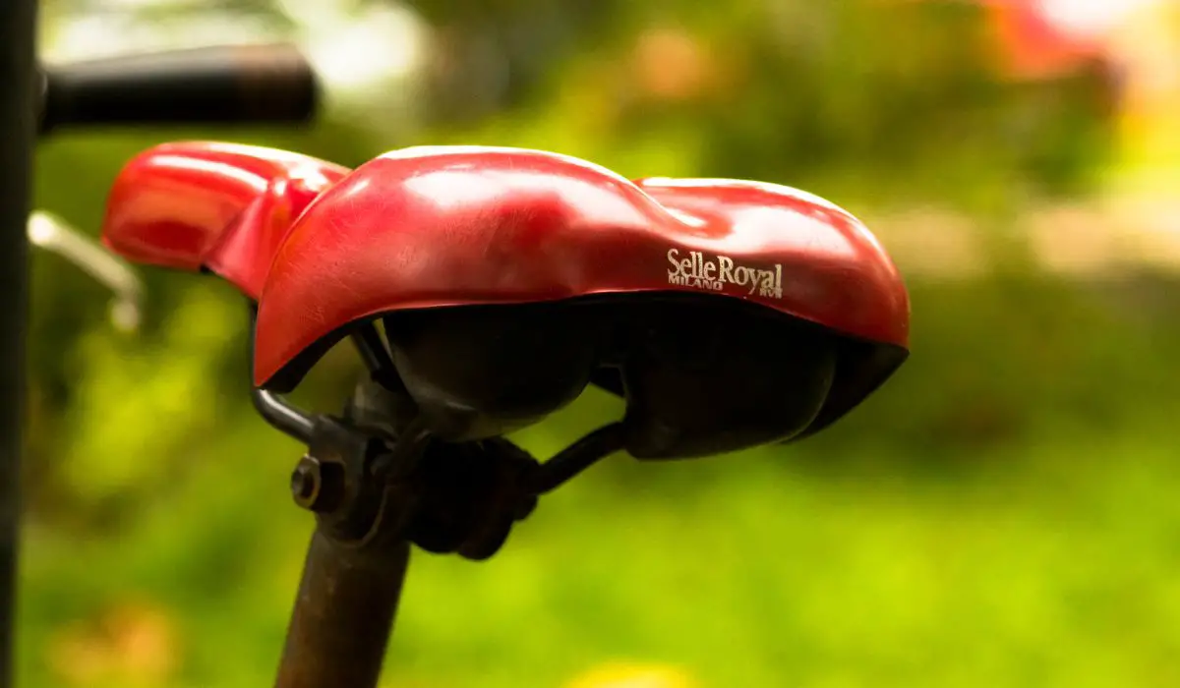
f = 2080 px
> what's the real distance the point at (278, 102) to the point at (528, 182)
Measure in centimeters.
My estimate is 29.0 centimeters.
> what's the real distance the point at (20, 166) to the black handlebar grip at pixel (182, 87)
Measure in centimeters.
My estimate is 9.0 centimeters.
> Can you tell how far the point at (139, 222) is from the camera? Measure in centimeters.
The depth is 76.4 centimeters.
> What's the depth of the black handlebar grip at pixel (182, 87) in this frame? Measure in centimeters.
Around 87.5 centimeters.
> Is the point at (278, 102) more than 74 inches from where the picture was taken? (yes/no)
no
